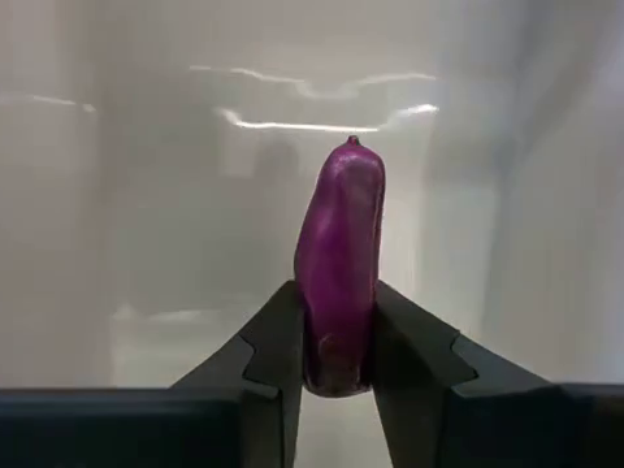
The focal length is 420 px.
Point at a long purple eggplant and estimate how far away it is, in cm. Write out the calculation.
Location: (337, 251)
Opposite edges: (294, 263), (377, 269)
Span in the image = √((377 - 294)² + (269 - 263)²) = 83 px
Physical span ≈ 1.7 cm
Depth = focal length × physical span / span in the image = 420 × 1.7 / 83 = 8.6 cm
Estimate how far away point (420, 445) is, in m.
0.071
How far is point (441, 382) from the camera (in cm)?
6.3
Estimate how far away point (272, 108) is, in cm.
12.0
